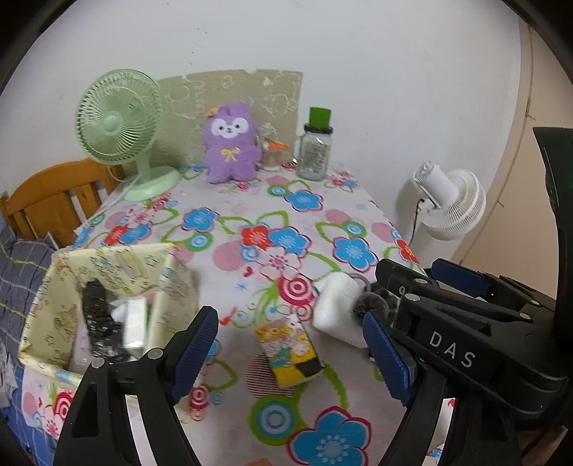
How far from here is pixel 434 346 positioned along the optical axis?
0.208 ft

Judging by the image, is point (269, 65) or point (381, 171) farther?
point (381, 171)

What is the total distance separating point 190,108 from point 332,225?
0.50 meters

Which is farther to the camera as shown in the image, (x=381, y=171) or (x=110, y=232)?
(x=381, y=171)

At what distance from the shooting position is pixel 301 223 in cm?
40.4

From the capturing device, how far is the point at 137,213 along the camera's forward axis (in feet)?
1.32

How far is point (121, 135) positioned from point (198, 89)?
26.8cm

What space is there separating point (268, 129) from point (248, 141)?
12.0cm

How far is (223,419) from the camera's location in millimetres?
165

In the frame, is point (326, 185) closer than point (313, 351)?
No

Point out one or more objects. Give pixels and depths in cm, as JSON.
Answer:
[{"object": "yellow cartoon-printed packet", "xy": [288, 353], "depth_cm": 20.6}]

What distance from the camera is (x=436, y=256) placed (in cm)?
113.9

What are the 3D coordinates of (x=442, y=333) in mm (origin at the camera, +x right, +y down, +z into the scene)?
(55, 30, 61)

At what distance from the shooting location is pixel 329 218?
42.4cm

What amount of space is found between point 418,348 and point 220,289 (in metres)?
0.26

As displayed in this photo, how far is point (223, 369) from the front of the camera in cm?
20.7

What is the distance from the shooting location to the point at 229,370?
20.7cm

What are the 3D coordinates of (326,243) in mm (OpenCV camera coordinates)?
(64, -11, 369)
